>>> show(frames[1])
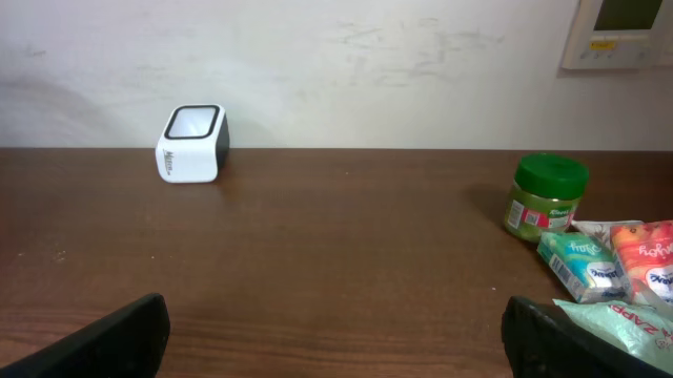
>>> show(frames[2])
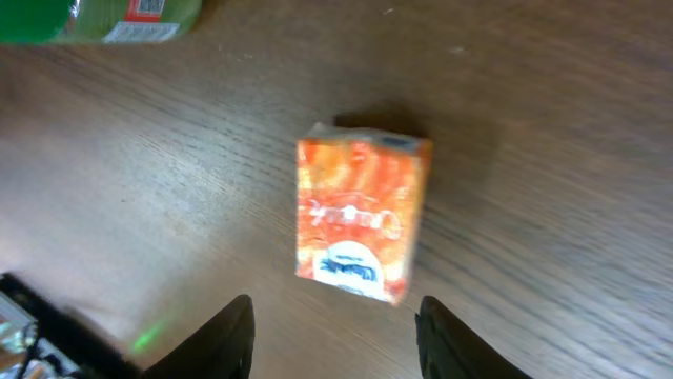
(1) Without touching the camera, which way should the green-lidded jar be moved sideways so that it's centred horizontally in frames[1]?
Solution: left
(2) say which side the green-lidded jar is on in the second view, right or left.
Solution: left
